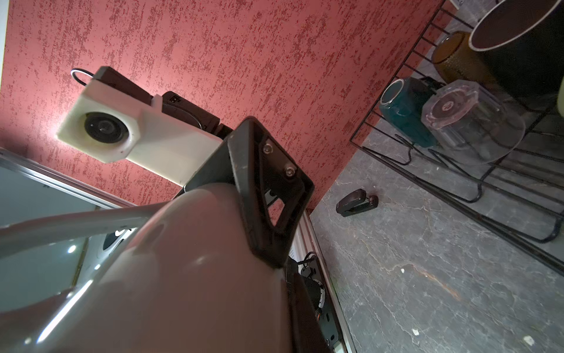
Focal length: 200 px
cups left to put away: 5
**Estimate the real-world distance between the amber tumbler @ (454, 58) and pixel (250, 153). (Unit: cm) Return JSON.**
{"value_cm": 38.7}

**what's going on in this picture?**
a white robot arm with a camera-like part on it fills the left side, next to a grey surface with a small black object and a wire rack of cups.

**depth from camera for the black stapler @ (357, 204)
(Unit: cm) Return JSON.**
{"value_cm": 46.2}

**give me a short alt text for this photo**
robot arm beside a rack of cups on a grey countertop.

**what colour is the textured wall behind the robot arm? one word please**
red

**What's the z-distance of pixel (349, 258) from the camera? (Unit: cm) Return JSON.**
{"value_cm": 45.6}

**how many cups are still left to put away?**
there are 5 cups left to put away.

